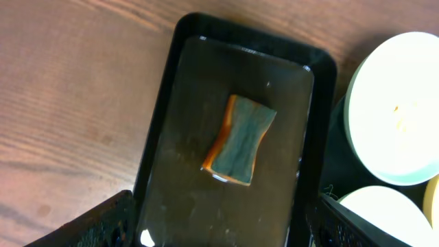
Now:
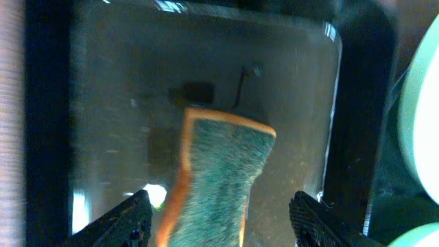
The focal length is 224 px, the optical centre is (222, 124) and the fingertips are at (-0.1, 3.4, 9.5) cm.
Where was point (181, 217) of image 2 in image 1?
[224, 145]
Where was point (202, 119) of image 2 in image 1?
[240, 98]
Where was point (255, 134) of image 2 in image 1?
[266, 109]
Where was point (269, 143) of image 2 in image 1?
[273, 116]
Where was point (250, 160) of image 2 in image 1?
[262, 122]
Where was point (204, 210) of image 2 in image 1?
[235, 148]
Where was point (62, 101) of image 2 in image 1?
[170, 84]
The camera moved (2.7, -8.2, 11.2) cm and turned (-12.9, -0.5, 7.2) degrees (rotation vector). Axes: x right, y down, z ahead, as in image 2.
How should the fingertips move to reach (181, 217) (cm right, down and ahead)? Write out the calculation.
In image 1: (224, 145)
Lens distortion: small
Without the rotation = (224, 145) rotated by (12.9, 0.5, -7.2) degrees = (225, 94)
Shift in y = 94 - 217 = -123 px
Pixels from centre = 94 - 124 = -30 px
Depth = (focal length * move down - pixels from centre * move ahead) / shift = (224 * (-8.2) - (-30) * 11.2) / (-123) = (-1836.8 - (-336)) / (-123) = -1500.8 / (-123) = 12.2 cm
Right of the camera = (x - centre x) * depth / focal length = (181 - 222) * 12.2 / 224 = -2.2 cm
Down from the camera = (y - centre y) * depth / focal length = (217 - 124) * 12.2 / 224 = 5.1 cm
From the fingertips = (right, down, depth) - fingertips = (-2.2, 5.1, 12.2) - (-0.1, 3.4, 9.5) = (-2.1, 1.7, 2.7) cm
Would the fingertips close on that exact spot? no
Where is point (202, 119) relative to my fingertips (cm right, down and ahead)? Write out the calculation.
In image 1: (240, 98)
Lens distortion: small
Without the rotation = (240, 98) rotated by (12.9, 0.5, -7.2) degrees = (236, 42)
Shift in y = 42 - 119 = -77 px
Pixels from centre = 42 - 124 = -82 px
Depth = (focal length * move down - pixels from centre * move ahead) / shift = (224 * (-8.2) - (-82) * 11.2) / (-77) = (-1836.8 - (-918.4)) / (-77) = -918.4 / (-77) = 11.9 cm
Right of the camera = (x - centre x) * depth / focal length = (202 - 222) * 11.9 / 224 = -1.1 cm
Down from the camera = (y - centre y) * depth / focal length = (119 - 124) * 11.9 / 224 = -0.3 cm
From the fingertips = (right, down, depth) - fingertips = (-1.1, -0.3, 11.9) - (-0.1, 3.4, 9.5) = (-1.0, -3.7, 2.4) cm
Would the fingertips close on that exact spot? no
